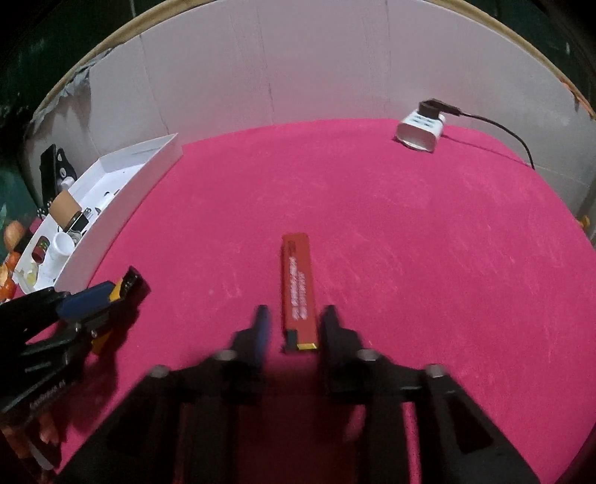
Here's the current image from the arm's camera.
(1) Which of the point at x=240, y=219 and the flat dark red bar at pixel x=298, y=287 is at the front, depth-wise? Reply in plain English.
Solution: The nearer one is the flat dark red bar at pixel x=298, y=287.
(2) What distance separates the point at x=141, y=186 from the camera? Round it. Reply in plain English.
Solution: Around 23 centimetres.
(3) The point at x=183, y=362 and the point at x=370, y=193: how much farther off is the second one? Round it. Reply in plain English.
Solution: It's 8 centimetres deeper.
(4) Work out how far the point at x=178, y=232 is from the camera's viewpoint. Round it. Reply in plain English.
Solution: Looks like 20 centimetres.
